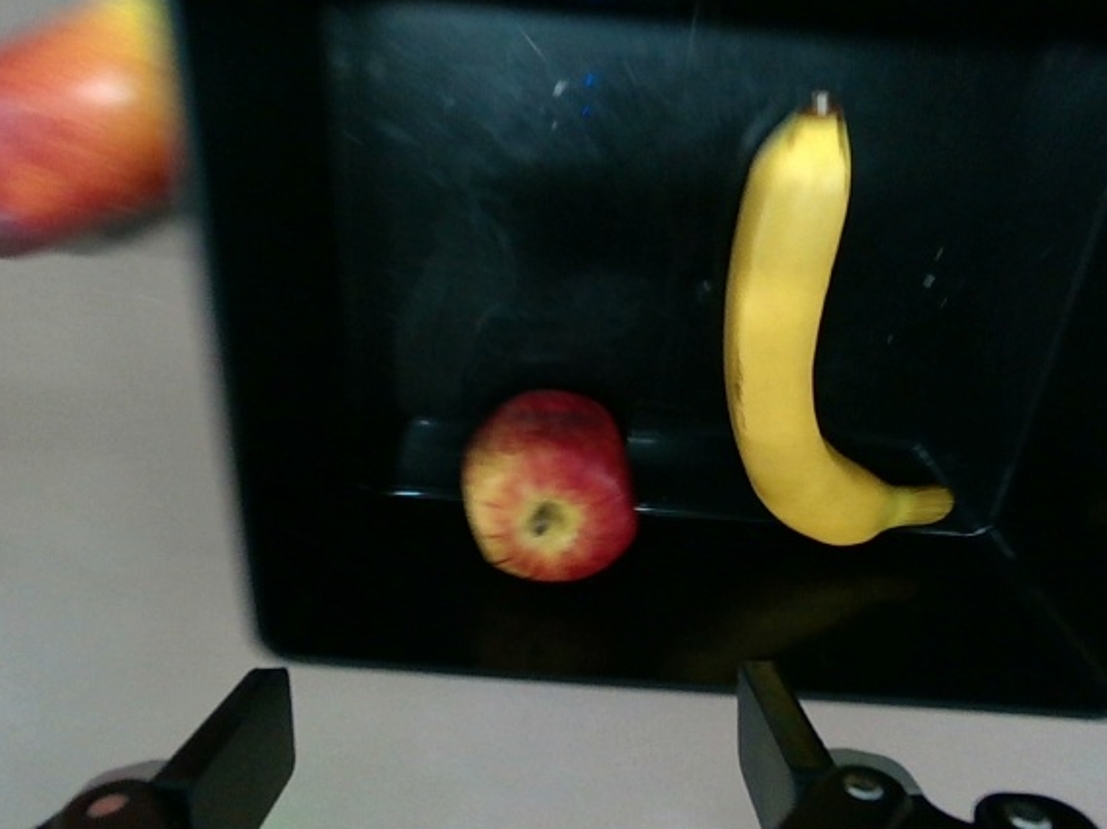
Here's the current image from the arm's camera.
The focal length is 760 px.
> What width must the gripper clear to close on the apple seen at (546, 474)?
A) 1.3 in
B) 2.5 in
B)
> Let me check the distance from the apple seen at (546, 474) to the banana seen at (793, 206).
A) 1.1 in
B) 2.3 in
C) 5.1 in
C)
> Give me the depth of the banana.
A) 17.9 in
B) 10.4 in
C) 52.5 in
D) 30.6 in
B)
> the depth at the box?
A) 24.3 in
B) 51.8 in
C) 11.4 in
D) 110.4 in
C)
